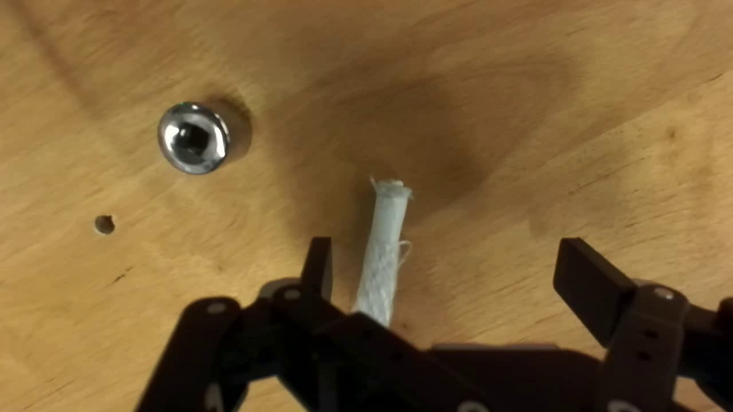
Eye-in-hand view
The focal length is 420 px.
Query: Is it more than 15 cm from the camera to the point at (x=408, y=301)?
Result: Yes.
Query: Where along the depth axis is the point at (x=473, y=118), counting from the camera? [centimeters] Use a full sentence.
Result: Seen from the camera, the point at (x=473, y=118) lies at a depth of 18.2 cm.
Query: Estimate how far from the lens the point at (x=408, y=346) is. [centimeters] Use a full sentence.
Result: Along the camera's viewing axis, the point at (x=408, y=346) is 8.8 cm out.
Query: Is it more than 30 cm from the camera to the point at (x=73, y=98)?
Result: No.
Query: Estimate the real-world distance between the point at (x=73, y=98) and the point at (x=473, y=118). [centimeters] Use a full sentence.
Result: The segment joining the point at (x=73, y=98) and the point at (x=473, y=118) has a length of 17.8 cm.
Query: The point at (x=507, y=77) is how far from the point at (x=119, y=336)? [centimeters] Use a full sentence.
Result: The estimated distance from the point at (x=507, y=77) to the point at (x=119, y=336) is 22.9 cm.
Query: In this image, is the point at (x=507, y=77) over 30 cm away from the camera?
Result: No.
